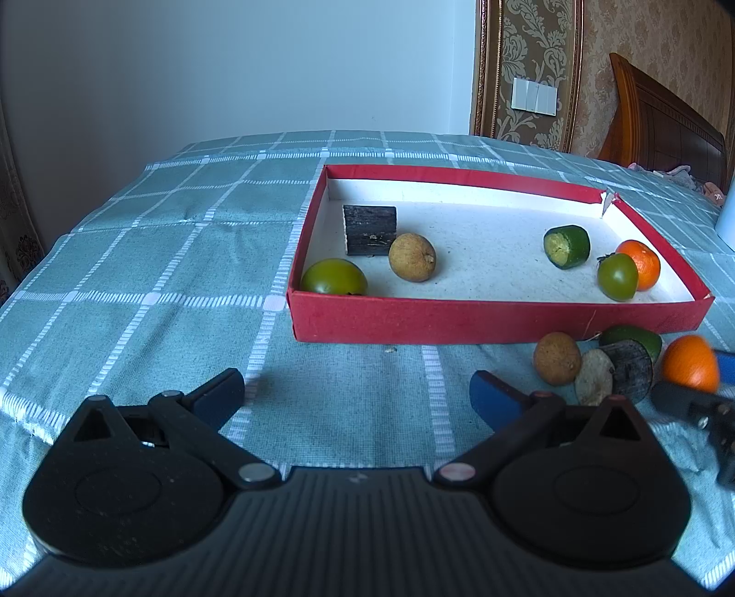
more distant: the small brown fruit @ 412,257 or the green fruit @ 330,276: the small brown fruit
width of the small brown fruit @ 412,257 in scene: 0.029 m
